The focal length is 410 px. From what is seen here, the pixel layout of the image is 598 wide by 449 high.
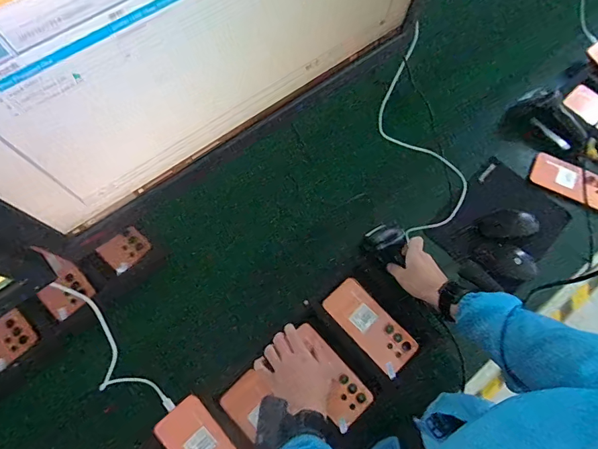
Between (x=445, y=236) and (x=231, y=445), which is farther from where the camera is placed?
(x=445, y=236)

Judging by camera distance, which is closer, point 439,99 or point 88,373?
point 88,373

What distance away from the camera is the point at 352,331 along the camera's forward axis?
698 millimetres

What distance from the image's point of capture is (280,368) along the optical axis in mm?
625

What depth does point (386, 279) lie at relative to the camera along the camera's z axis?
2.396 ft

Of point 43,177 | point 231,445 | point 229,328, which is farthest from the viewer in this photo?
point 229,328

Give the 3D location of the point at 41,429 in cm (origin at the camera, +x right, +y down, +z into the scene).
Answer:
(-39.5, 31.4, 63.2)

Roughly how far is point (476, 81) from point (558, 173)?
0.830 ft

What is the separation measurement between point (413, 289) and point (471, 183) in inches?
11.96

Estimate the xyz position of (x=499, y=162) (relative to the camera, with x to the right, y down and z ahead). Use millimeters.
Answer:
(404, -124, 812)

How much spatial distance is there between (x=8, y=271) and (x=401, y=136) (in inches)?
28.65

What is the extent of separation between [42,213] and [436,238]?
2.213ft

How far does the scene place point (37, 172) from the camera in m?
0.24

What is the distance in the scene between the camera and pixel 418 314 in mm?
711

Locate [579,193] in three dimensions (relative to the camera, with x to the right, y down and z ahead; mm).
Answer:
(556, -60, 793)

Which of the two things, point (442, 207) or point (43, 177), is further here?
point (442, 207)

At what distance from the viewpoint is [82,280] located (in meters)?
0.73

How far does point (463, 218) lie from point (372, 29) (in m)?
0.54

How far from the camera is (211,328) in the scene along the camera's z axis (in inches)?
29.70

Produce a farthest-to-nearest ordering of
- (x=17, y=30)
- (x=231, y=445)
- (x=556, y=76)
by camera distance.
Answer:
(x=556, y=76), (x=231, y=445), (x=17, y=30)

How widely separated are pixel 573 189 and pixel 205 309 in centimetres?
75.9

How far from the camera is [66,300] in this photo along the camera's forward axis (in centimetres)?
71.7

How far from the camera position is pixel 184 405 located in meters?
0.64
